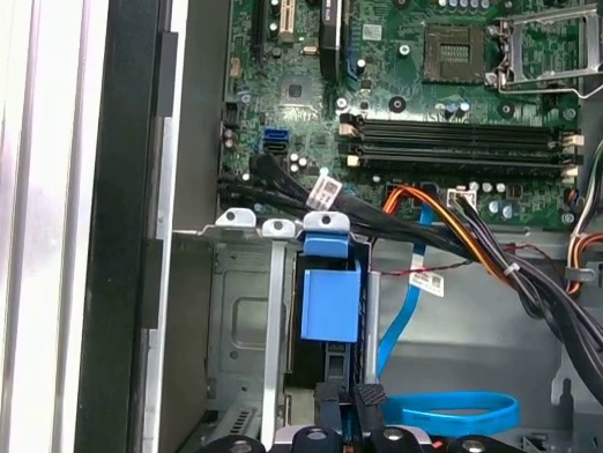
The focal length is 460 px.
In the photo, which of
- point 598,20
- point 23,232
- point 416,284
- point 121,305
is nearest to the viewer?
point 121,305

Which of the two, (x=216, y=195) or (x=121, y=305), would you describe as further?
(x=216, y=195)

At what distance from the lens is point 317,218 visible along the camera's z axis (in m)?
0.172

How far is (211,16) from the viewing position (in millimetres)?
272

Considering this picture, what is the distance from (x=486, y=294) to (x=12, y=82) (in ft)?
1.277

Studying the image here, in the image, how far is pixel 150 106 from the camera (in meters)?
0.163

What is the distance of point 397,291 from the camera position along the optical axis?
323 mm

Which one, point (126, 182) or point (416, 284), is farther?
point (416, 284)

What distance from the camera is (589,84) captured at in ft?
0.956

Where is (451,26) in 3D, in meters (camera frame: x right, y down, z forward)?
(0.104, -0.140, 0.315)

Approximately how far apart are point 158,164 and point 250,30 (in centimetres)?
19.7

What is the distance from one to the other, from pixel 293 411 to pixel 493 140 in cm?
22.2

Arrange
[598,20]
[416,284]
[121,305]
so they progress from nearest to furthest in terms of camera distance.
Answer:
[121,305], [416,284], [598,20]

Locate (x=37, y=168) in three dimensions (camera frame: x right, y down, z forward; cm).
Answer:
(-19.9, -4.4, 35.0)

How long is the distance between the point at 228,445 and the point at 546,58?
322 mm

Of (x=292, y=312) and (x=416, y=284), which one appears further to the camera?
(x=416, y=284)

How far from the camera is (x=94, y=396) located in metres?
0.157

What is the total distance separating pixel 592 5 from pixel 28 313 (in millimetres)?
445

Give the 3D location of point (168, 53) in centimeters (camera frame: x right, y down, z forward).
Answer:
(-4.8, -6.3, 16.8)

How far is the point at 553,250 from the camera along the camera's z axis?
0.312 meters

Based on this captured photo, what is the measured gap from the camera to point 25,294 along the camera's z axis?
1.129 feet

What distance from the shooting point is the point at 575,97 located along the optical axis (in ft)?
1.004

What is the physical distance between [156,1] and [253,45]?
16.2 centimetres
